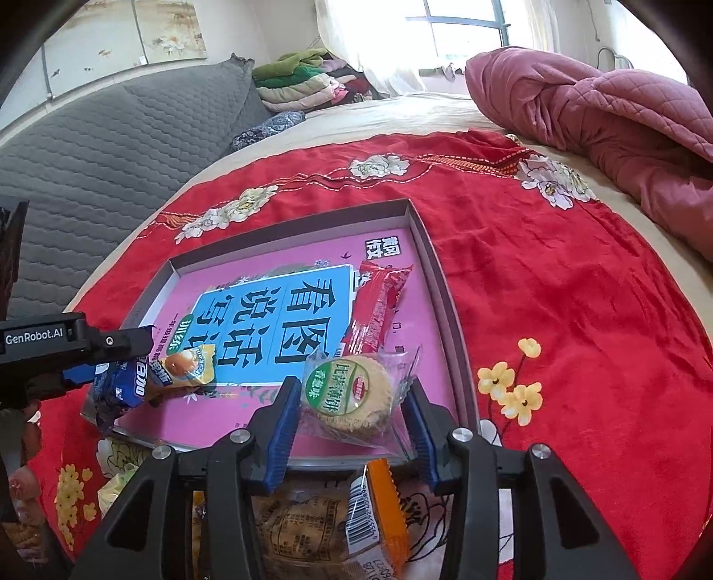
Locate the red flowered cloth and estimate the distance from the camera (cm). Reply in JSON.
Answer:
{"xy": [579, 312], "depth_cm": 15.4}

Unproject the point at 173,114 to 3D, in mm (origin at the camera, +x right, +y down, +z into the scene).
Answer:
(-723, -793, 700)

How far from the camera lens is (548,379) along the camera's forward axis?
0.13 metres

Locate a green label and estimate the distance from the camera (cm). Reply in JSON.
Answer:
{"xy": [352, 395], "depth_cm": 10.3}

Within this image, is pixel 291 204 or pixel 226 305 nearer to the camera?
pixel 226 305

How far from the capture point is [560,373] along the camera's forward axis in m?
0.13

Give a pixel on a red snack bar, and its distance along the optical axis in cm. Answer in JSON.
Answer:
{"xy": [379, 304], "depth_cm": 16.4}

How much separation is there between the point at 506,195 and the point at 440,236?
4.87 inches

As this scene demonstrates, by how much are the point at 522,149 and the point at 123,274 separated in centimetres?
68.4

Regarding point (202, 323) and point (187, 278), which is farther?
point (187, 278)

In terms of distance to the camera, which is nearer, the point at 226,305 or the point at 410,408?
the point at 410,408

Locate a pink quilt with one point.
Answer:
(602, 112)

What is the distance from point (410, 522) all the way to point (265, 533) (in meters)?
0.07

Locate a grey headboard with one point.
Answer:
(89,156)

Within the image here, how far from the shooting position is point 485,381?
13.9 centimetres

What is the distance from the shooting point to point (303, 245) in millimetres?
278

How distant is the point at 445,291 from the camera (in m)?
0.15

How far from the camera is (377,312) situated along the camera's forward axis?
161 mm

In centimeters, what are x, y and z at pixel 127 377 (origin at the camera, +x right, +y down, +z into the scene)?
(-14.5, 4.2, 12.8)

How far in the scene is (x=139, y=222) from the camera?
62.7 centimetres

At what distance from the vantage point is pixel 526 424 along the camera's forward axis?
11.4 cm

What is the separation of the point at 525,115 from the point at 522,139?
7.5 centimetres
